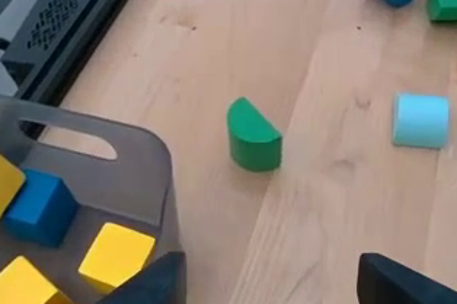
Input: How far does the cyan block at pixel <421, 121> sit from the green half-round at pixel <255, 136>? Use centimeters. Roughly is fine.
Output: 10 centimeters.
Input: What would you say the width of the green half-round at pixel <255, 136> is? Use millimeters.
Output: 29 millimeters.
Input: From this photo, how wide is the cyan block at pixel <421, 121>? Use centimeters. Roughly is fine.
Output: 3 centimeters.
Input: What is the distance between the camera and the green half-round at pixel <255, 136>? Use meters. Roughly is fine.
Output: 0.27 meters.
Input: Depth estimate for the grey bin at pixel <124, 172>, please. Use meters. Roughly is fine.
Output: 0.24 meters.
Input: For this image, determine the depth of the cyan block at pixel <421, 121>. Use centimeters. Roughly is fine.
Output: 28 centimeters.
